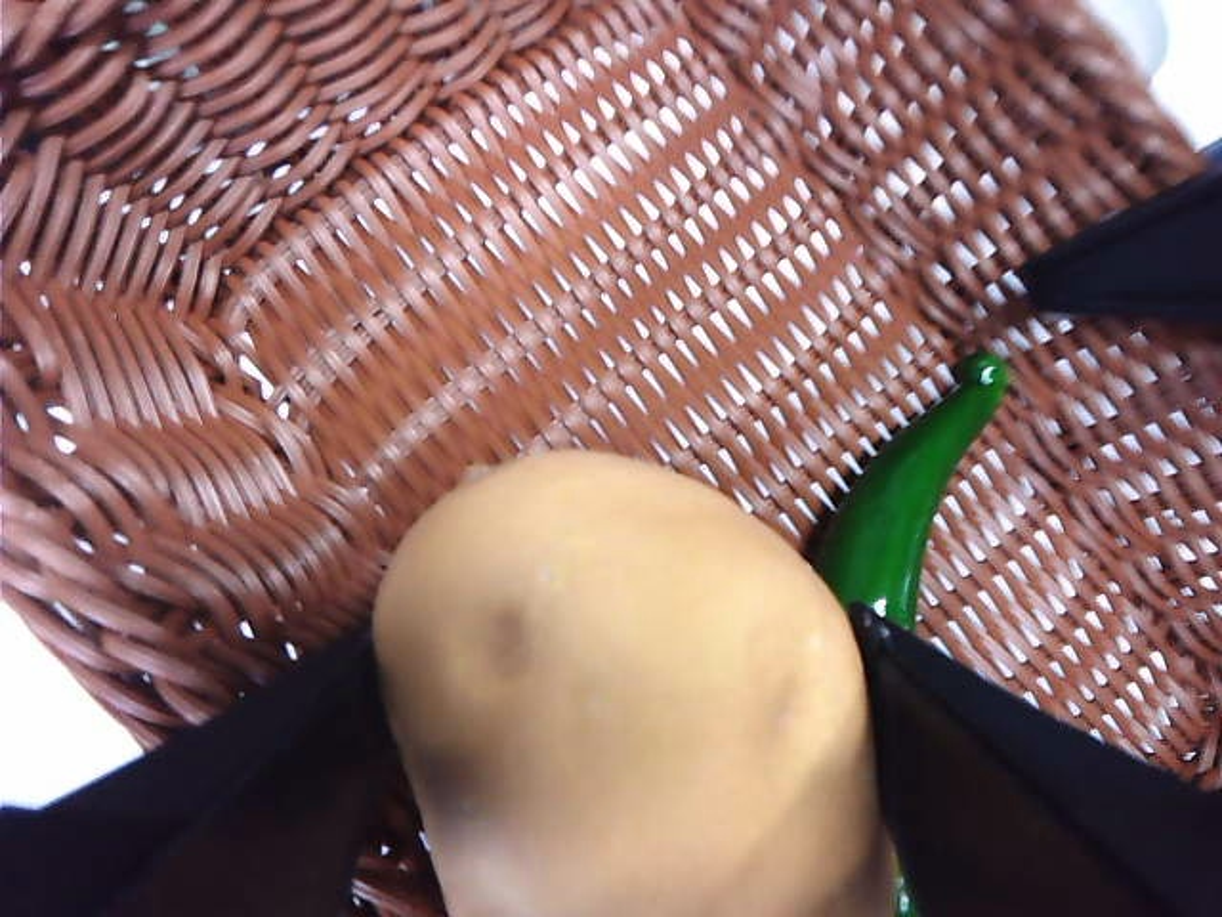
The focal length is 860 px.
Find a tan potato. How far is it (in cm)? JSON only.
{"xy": [625, 692], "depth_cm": 9.5}
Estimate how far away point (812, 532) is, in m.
0.21
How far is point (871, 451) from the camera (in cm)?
21.8
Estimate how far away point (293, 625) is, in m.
0.16
